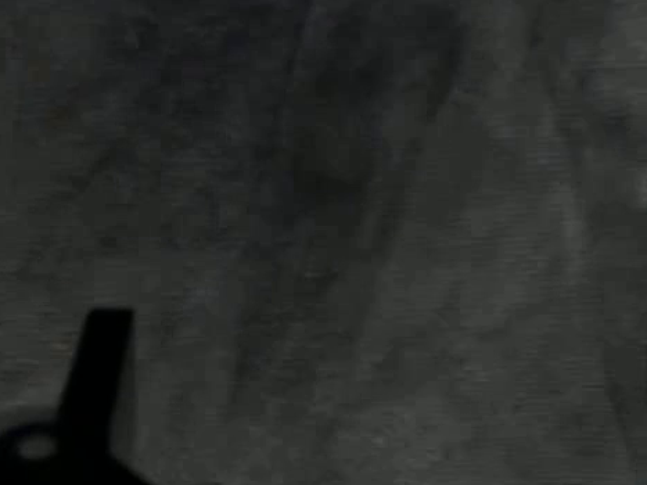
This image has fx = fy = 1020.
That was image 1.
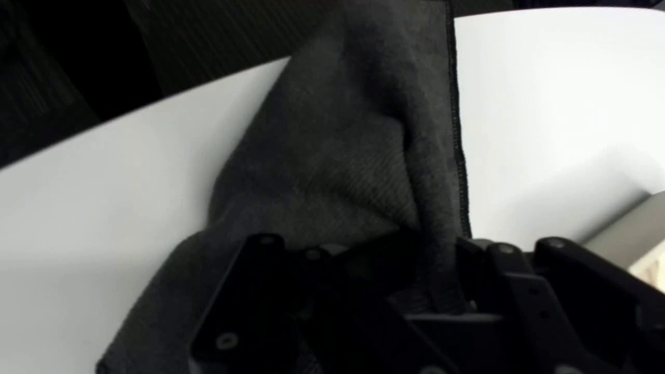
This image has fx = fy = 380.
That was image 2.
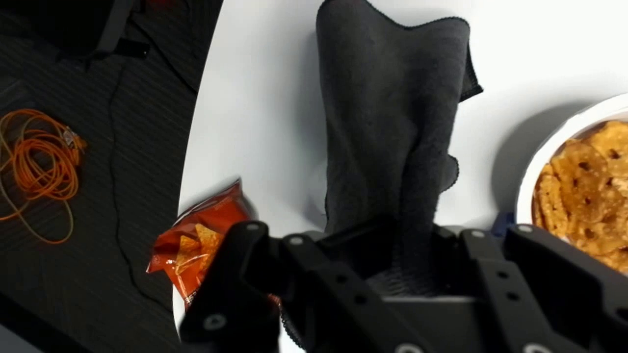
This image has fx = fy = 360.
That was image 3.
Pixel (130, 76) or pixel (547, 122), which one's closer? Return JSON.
{"answer": "pixel (547, 122)"}
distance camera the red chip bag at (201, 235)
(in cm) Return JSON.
{"answer_cm": 32.6}
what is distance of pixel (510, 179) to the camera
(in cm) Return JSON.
{"answer_cm": 30.7}
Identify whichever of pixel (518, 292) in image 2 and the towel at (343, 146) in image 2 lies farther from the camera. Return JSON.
{"answer": "towel at (343, 146) in image 2"}
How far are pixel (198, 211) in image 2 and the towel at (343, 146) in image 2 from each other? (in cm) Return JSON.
{"answer_cm": 8.6}
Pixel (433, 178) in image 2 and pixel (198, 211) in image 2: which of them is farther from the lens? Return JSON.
{"answer": "pixel (198, 211) in image 2"}
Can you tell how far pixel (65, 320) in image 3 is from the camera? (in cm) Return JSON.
{"answer_cm": 148.3}
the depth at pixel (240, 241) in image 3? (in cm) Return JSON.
{"answer_cm": 12.0}
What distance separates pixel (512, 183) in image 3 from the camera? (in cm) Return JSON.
{"answer_cm": 30.8}
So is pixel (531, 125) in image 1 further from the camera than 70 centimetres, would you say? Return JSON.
{"answer": false}
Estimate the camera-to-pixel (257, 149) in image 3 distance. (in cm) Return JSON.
{"answer_cm": 33.5}
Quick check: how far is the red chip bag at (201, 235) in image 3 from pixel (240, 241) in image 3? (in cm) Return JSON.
{"answer_cm": 22.3}
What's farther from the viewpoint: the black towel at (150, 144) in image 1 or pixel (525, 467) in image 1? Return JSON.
{"answer": "pixel (525, 467) in image 1"}
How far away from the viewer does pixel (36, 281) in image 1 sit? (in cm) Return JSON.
{"answer_cm": 28.8}
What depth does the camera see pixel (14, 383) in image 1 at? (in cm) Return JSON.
{"answer_cm": 29.4}
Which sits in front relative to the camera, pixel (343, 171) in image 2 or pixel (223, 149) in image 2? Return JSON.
{"answer": "pixel (343, 171) in image 2"}
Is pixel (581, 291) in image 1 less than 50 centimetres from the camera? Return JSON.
{"answer": true}
